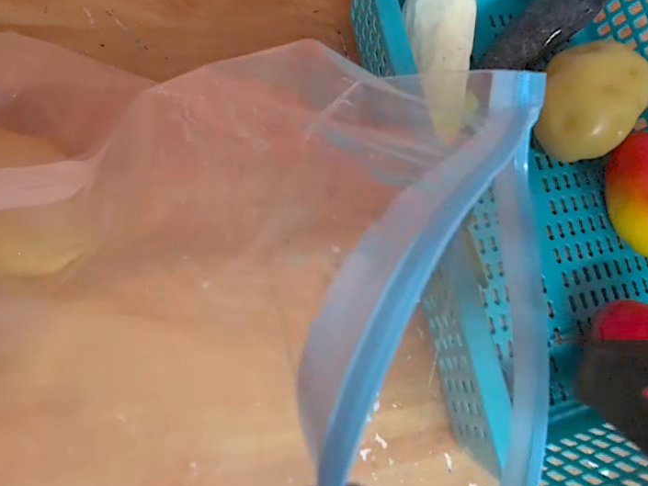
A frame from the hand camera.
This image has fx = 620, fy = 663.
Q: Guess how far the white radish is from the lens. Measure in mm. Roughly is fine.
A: ~377 mm
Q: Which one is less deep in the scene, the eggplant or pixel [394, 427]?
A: Pixel [394, 427]
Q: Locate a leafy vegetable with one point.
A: No leafy vegetable visible
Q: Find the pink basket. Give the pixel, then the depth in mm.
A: Not visible
